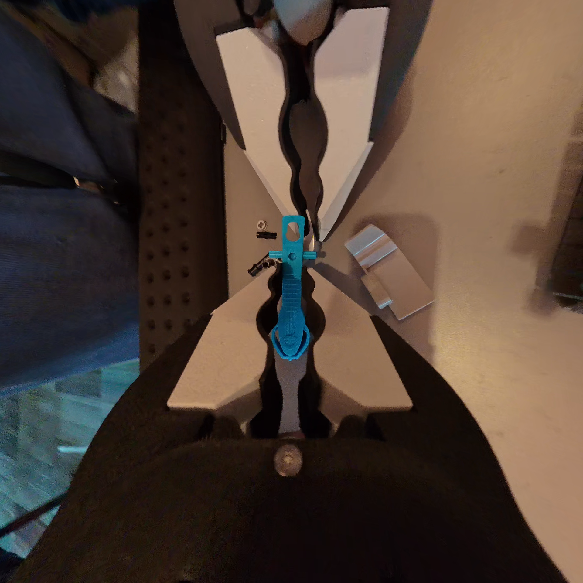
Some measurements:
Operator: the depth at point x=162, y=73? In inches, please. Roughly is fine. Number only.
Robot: 9
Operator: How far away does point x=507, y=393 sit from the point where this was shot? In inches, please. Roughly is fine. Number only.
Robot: 5
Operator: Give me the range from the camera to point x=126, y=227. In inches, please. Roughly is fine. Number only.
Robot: 9
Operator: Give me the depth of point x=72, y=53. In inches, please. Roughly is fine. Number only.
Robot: 81
